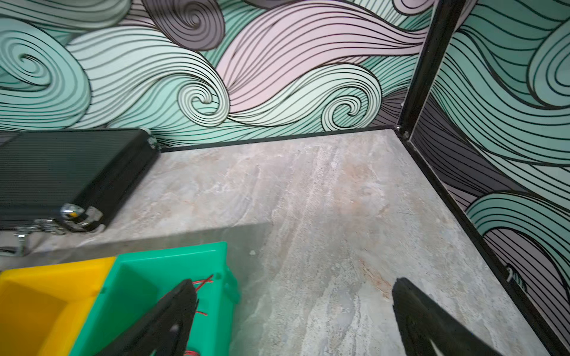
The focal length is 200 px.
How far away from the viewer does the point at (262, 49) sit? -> 39.1 centimeters
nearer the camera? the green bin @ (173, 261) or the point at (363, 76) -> the green bin @ (173, 261)
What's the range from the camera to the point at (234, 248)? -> 30.2 centimeters
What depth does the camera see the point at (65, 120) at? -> 44.8 centimeters
